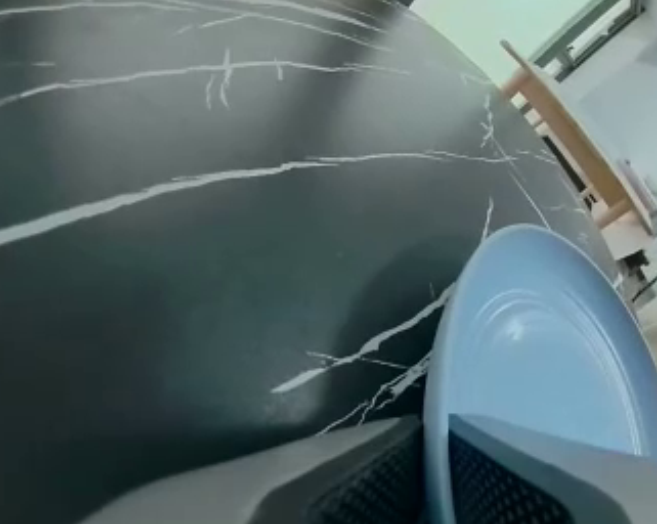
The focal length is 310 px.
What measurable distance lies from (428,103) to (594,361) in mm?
249

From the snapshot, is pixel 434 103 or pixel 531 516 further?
pixel 434 103

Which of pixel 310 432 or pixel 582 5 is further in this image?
pixel 582 5

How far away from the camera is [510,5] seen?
1.005m

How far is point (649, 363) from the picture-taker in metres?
0.139

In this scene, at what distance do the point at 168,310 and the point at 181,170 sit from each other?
0.055m

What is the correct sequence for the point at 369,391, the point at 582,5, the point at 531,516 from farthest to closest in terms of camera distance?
the point at 582,5 → the point at 369,391 → the point at 531,516

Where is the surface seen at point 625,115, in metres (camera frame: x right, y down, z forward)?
(2.729, -1.502, 1.904)

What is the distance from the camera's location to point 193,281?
104mm

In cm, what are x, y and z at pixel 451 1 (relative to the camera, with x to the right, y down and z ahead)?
(37.7, -97.4, 87.7)

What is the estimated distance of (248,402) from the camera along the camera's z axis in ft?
0.303

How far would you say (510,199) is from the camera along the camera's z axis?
9.03 inches

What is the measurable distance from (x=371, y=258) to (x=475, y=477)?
95 millimetres

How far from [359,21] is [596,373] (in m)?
0.381

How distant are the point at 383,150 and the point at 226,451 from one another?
16.7 cm

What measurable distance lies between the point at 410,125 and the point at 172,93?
0.152 meters

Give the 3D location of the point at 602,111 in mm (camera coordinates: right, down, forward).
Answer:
(2529, -1541, 2030)

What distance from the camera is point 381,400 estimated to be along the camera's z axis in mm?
107

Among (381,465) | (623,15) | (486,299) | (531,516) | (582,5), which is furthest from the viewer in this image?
(623,15)

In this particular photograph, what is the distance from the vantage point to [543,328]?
0.471 feet

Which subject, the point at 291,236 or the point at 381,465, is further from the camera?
the point at 291,236

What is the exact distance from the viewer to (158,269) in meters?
0.101

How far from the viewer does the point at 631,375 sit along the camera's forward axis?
5.71 inches
